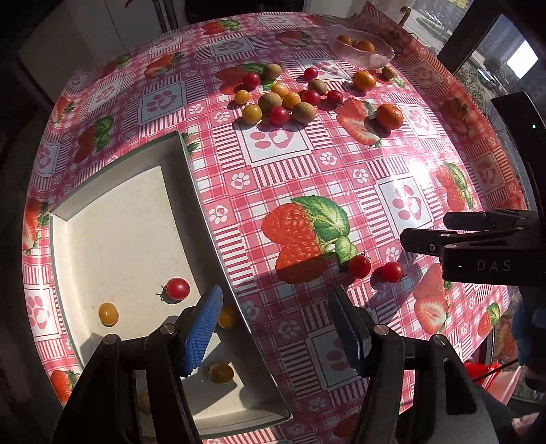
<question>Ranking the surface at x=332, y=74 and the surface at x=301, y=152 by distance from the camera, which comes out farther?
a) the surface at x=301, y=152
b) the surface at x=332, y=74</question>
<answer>b</answer>
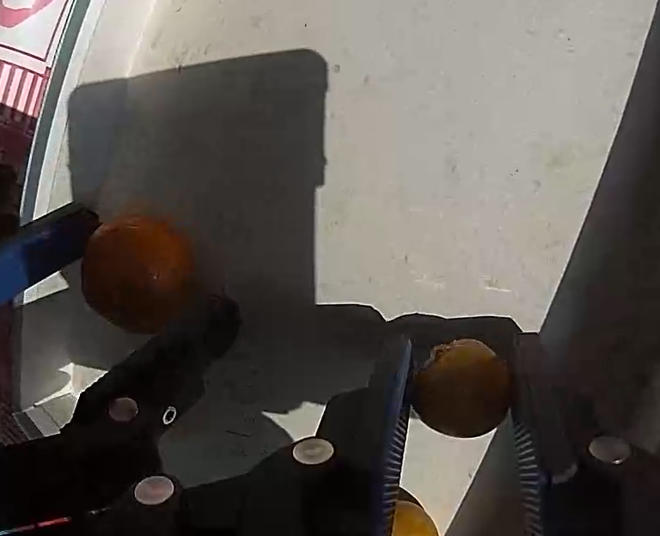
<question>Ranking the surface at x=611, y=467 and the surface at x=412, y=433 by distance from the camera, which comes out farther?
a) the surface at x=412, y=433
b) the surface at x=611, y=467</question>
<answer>a</answer>
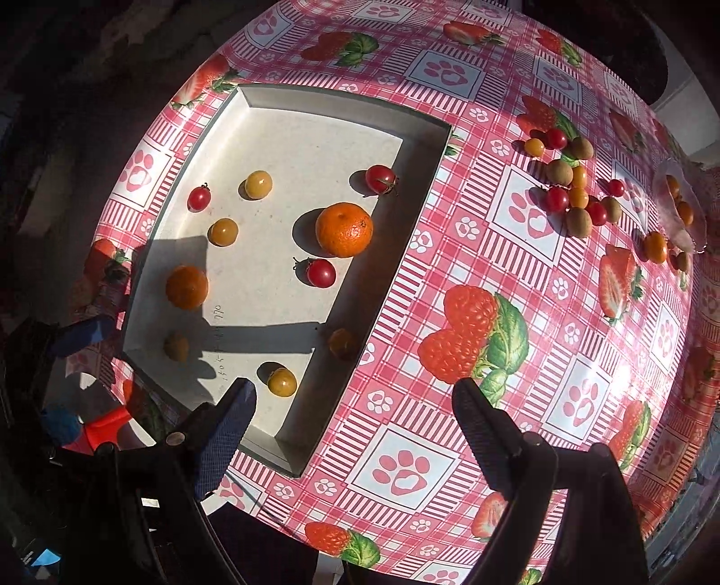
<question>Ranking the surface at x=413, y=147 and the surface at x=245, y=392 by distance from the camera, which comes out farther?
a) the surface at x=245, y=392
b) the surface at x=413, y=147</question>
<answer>b</answer>
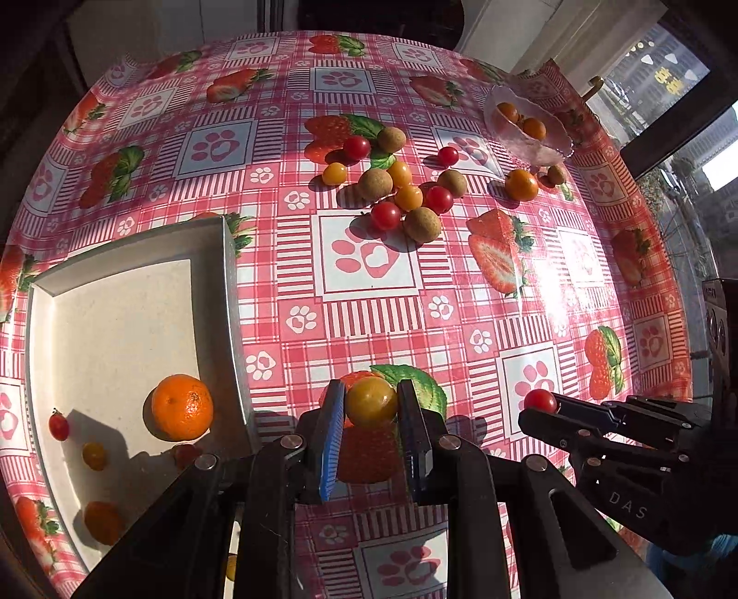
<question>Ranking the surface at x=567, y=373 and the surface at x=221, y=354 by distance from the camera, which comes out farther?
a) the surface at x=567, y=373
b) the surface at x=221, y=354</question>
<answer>a</answer>
